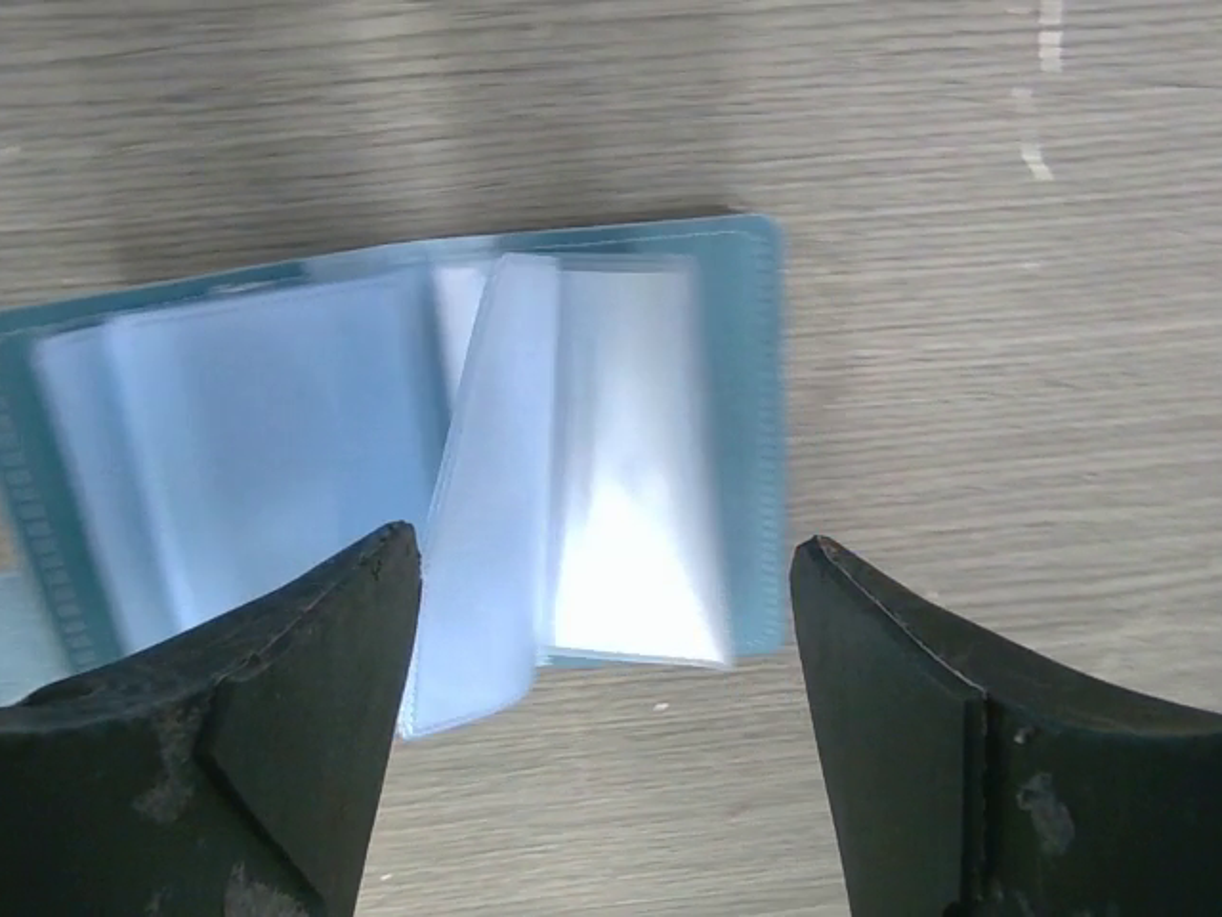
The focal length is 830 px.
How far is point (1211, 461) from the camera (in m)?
0.209
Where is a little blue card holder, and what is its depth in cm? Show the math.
Pixel: (512, 390)
Endpoints: (21, 554), (782, 427)
Size in pixels = √((782 − 21)² + (554 − 427)²) = 772 px
True size ≈ 17.9 cm
Distance = focal length × true size ÷ size in pixels = 830 × 17.9 ÷ 772 = 19.2 cm
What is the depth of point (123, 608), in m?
0.195
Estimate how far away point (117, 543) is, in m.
0.190
